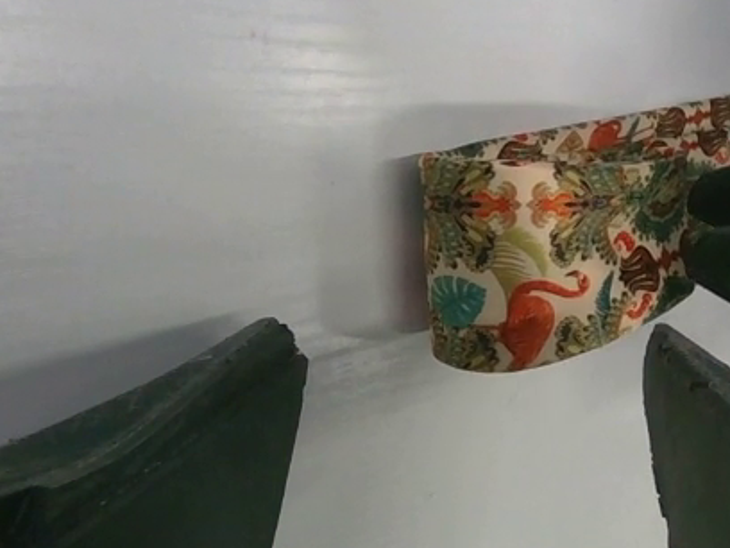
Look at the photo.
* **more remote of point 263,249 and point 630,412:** Point 630,412.
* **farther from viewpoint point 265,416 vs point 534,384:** Point 534,384.
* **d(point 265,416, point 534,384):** 4.4 inches.
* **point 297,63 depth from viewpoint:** 6.4 inches.
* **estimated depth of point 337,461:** 7.2 inches.
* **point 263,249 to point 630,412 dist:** 6.0 inches.
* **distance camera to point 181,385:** 4.4 inches.
